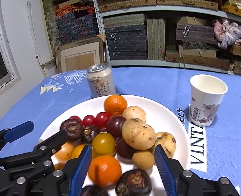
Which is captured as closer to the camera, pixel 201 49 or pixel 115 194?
pixel 115 194

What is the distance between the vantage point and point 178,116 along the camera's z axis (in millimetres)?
262

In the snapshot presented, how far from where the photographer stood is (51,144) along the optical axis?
12.3 cm

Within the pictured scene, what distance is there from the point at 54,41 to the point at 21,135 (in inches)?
62.83

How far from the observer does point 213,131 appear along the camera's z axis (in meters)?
0.21

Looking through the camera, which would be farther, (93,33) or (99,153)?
(93,33)

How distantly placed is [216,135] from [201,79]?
112 mm

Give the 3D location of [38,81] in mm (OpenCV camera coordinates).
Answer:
(-918, -212, 1303)

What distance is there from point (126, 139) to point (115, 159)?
30 mm

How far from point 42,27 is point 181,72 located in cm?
153.7

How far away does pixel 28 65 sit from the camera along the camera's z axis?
3.788ft

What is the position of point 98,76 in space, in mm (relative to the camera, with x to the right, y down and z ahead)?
(-52, -50, 305)

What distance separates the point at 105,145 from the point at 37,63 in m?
1.48

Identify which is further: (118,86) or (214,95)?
(118,86)

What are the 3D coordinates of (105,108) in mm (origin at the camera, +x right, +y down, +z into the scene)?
(-29, 19, 257)

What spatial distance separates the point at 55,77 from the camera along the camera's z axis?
1.879ft

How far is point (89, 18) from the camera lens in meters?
1.22

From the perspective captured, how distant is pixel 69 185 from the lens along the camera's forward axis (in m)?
0.06

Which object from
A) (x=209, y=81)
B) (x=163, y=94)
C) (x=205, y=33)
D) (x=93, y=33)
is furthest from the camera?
(x=93, y=33)

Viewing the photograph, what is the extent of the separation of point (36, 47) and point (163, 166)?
1.60 m

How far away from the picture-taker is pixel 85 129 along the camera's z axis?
8.95 inches

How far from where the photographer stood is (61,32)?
1.40 m

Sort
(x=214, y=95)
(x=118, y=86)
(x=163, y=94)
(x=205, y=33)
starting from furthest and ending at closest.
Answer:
1. (x=205, y=33)
2. (x=118, y=86)
3. (x=163, y=94)
4. (x=214, y=95)
